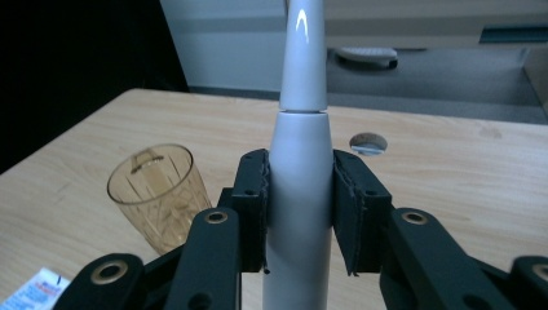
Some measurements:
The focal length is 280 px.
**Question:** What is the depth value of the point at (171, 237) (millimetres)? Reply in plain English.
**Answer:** Its depth is about 258 mm.

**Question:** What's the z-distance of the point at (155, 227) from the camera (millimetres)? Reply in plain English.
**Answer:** Somewhere near 243 mm.

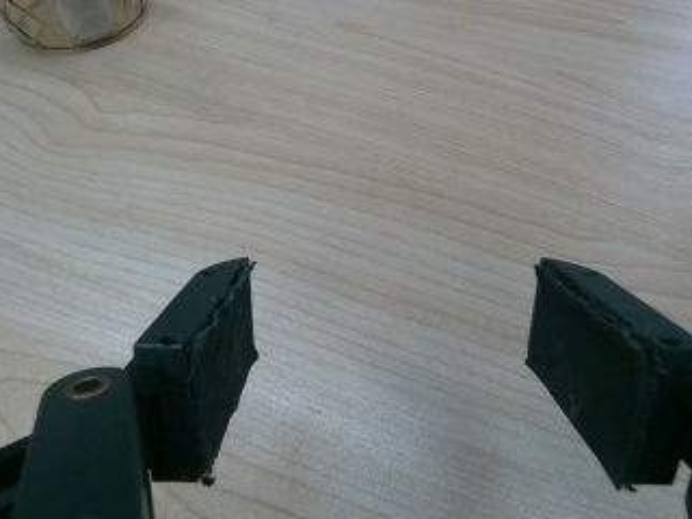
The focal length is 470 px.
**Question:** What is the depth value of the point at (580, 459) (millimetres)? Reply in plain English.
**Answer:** Its depth is about 129 mm.

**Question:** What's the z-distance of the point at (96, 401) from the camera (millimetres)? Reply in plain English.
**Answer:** Somewhere near 63 mm.

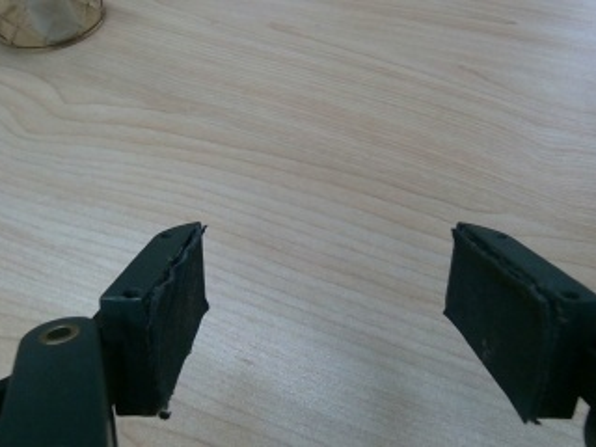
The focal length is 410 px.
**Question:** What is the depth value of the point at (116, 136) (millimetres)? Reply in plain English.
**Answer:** Its depth is about 199 mm.

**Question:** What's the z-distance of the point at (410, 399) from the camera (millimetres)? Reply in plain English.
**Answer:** Somewhere near 132 mm.

